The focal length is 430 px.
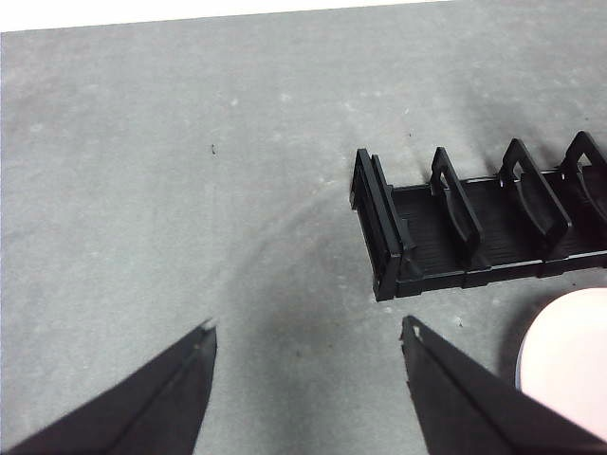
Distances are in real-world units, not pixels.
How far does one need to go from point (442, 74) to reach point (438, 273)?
32.8 centimetres

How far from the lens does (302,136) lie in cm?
52.1

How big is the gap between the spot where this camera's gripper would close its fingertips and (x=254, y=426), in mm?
251

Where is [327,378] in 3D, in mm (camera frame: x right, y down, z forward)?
(14, 125, 357)

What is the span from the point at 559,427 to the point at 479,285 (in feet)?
1.17

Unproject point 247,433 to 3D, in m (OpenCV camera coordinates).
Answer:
(-0.049, 0.158, 0.333)

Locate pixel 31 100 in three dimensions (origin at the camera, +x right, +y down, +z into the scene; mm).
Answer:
(-359, -164, 556)

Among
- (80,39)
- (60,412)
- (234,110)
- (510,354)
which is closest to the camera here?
(60,412)

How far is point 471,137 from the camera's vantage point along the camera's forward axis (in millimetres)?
520

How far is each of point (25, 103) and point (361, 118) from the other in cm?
43.1

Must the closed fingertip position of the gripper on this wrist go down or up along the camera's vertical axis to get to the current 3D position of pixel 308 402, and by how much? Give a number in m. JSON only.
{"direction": "down", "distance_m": 0.110}

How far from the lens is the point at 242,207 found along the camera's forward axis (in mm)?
459

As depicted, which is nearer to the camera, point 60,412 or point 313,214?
point 60,412

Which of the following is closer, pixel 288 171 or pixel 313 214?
pixel 313 214

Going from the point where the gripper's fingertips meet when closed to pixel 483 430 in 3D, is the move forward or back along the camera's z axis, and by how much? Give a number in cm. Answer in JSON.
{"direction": "back", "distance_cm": 4.8}

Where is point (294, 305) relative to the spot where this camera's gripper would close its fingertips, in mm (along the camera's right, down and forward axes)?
(-16, 42, 270)

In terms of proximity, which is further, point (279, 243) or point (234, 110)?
point (234, 110)

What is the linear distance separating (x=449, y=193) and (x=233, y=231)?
220mm

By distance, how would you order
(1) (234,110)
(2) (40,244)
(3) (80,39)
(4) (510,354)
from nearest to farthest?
(4) (510,354)
(2) (40,244)
(1) (234,110)
(3) (80,39)

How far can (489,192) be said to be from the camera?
1.494 feet

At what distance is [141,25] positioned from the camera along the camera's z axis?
0.66 metres

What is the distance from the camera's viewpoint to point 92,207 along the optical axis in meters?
0.46

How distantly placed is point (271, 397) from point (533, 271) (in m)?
0.27

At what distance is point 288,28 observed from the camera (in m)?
0.65

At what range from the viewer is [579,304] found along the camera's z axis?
368mm

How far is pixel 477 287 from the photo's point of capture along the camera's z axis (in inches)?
15.96

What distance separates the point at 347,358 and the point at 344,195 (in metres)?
0.18
